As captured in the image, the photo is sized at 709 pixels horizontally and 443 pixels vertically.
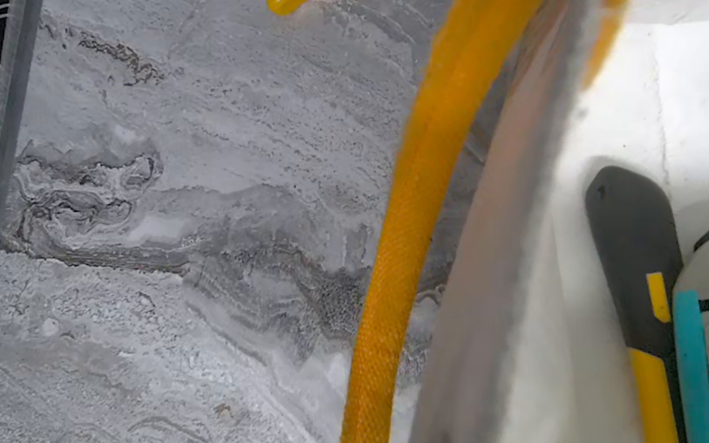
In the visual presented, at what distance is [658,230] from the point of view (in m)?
0.25

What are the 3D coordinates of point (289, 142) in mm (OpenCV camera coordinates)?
(-37, -43, 350)

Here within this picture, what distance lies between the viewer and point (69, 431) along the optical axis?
0.35 metres

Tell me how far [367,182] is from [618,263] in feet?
0.45

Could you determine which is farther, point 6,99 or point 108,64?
point 6,99

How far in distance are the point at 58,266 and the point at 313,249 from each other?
0.552 ft

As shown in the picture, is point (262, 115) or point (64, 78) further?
point (64, 78)

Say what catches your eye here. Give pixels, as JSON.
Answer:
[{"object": "yellow handle", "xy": [385, 278]}]

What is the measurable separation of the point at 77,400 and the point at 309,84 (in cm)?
22.0

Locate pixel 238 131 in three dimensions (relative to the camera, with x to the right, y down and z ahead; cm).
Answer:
(-6.8, -5.1, 36.2)

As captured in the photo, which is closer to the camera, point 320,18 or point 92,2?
point 320,18

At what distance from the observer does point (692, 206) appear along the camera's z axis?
0.27m

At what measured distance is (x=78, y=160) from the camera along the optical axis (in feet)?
1.30

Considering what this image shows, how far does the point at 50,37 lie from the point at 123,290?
0.19 meters

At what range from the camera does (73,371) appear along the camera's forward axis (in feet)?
1.17

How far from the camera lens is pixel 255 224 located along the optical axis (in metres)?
0.34

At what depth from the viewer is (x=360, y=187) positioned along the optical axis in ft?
1.08

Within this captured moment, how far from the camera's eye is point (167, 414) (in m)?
0.33
